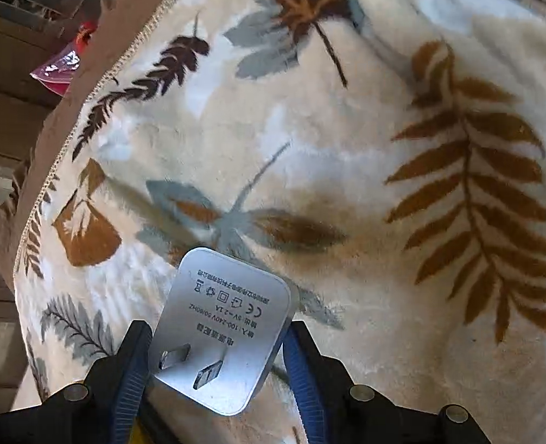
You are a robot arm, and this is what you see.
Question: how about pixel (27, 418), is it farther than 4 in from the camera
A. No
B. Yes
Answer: A. No

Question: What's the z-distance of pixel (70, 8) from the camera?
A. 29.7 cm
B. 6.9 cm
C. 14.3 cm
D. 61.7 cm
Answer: D. 61.7 cm

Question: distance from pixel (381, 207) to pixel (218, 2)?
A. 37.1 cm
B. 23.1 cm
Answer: B. 23.1 cm

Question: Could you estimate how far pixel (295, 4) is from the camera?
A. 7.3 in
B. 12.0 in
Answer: A. 7.3 in

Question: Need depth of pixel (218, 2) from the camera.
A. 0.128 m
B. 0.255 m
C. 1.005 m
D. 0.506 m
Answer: B. 0.255 m

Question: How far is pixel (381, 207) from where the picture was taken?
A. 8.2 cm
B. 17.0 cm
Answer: B. 17.0 cm

